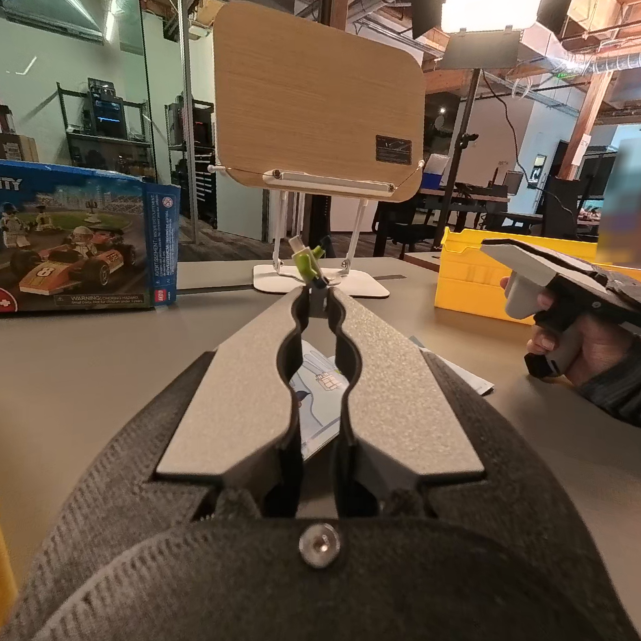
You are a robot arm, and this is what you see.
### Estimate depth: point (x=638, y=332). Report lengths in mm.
Approximately 270mm.

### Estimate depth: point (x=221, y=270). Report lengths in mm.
Approximately 584mm.

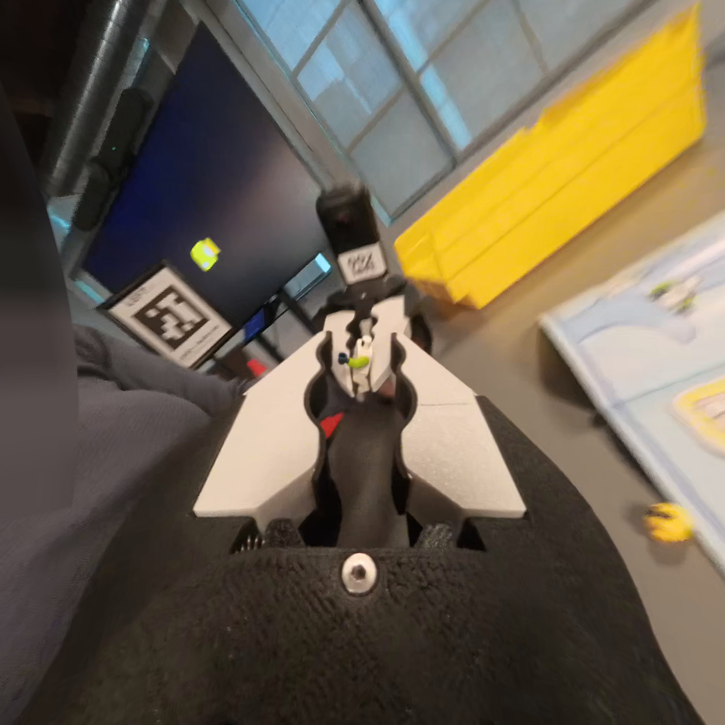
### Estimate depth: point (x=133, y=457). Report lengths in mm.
Approximately 257mm.

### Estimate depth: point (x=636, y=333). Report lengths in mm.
Approximately 143mm.

